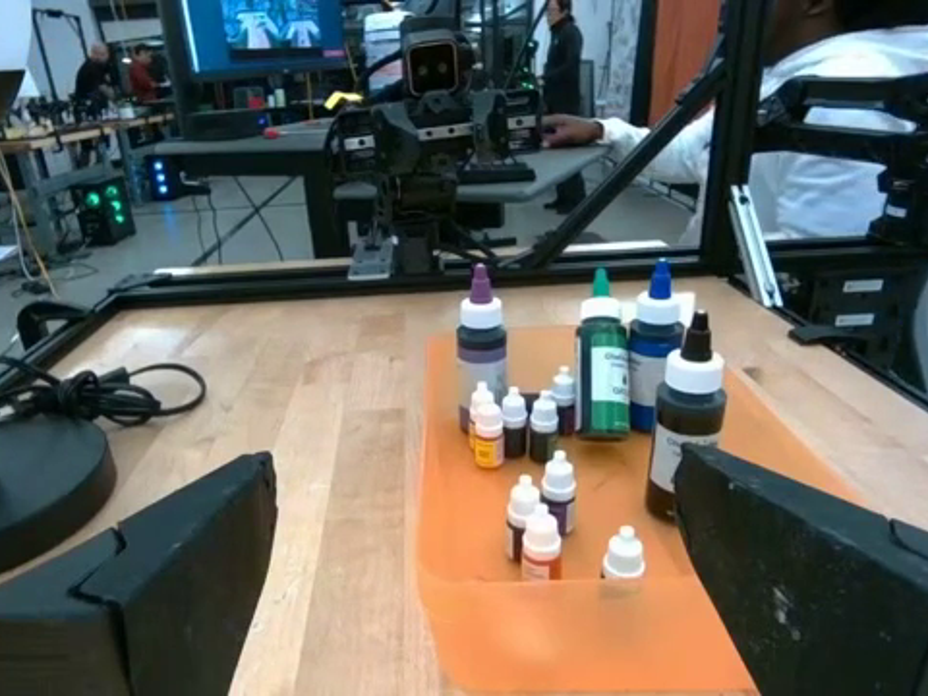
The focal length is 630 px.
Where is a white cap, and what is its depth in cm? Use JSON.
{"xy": [693, 377], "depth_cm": 31.7}
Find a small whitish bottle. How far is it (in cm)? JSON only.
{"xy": [526, 495], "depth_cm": 31.3}
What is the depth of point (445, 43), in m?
0.545
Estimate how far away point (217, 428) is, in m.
0.483
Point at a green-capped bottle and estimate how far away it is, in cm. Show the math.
Position in the image: (604, 395)
Edges: (577, 354), (627, 354)
Size in the image = 627 - 577 = 50 px
True size ≈ 3.2 cm
Depth = focal length × true size / size in the image = 630 × 3.2 / 50 = 40.3 cm
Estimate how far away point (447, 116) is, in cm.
55.3
